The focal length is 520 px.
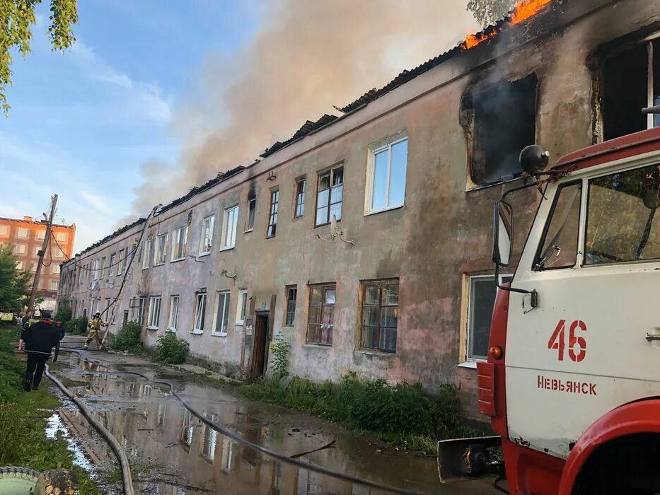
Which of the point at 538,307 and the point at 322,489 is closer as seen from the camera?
the point at 538,307

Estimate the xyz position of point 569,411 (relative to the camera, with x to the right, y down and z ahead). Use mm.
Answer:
(1331, 909, 2828)

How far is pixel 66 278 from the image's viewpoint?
5057 cm

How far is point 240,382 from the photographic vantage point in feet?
47.6

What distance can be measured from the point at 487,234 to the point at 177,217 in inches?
704

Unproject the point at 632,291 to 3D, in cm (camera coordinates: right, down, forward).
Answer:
(156, 23, 263)

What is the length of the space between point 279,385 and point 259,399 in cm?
75

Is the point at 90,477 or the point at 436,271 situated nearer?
the point at 90,477

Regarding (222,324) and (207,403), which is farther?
(222,324)

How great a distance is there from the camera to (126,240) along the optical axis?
103 feet

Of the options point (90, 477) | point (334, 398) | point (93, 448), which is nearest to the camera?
point (90, 477)

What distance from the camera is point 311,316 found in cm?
1258

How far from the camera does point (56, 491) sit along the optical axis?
321cm

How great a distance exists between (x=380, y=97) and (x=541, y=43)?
4.04 metres

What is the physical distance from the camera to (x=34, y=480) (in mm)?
3567

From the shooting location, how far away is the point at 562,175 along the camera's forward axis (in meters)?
3.22

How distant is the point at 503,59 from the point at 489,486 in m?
6.49

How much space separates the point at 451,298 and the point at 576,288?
226 inches

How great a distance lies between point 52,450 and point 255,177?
38.1 feet

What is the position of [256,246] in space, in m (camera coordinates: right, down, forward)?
(-2.24, -0.03, 15.79)

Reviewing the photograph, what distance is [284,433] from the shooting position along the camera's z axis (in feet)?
28.1

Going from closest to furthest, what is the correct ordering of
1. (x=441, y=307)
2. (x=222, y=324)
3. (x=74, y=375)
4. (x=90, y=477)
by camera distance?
1. (x=90, y=477)
2. (x=441, y=307)
3. (x=74, y=375)
4. (x=222, y=324)

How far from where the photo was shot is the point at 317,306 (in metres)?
12.4
